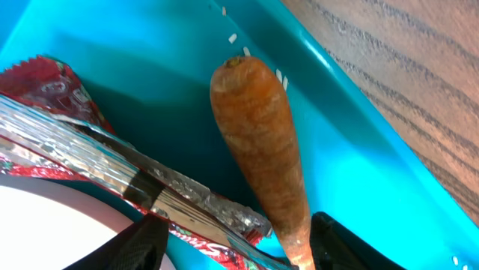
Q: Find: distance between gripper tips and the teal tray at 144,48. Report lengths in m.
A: 0.081
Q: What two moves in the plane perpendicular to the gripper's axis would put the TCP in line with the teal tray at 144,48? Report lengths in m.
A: left: 0.040 / up: 0.060
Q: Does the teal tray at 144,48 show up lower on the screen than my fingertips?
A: no
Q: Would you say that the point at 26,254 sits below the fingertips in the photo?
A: yes
